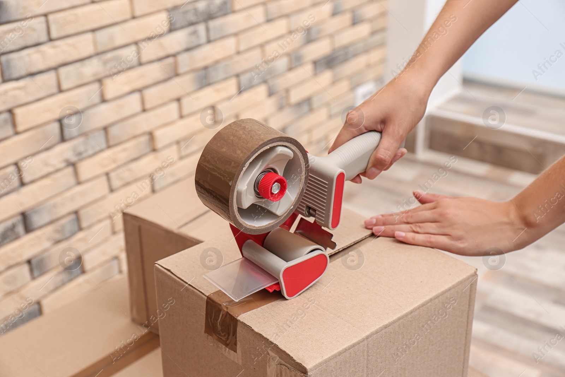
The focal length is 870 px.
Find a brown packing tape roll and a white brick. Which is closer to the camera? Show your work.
Brown packing tape roll: pixel (233, 166), depth ≈ 78.0 cm
White brick: pixel (56, 106), depth ≈ 120.0 cm
Comparison: 78.0 < 120.0
Closer to the camera: brown packing tape roll
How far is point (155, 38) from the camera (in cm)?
132.3
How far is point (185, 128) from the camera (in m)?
1.435
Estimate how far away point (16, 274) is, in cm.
122.4
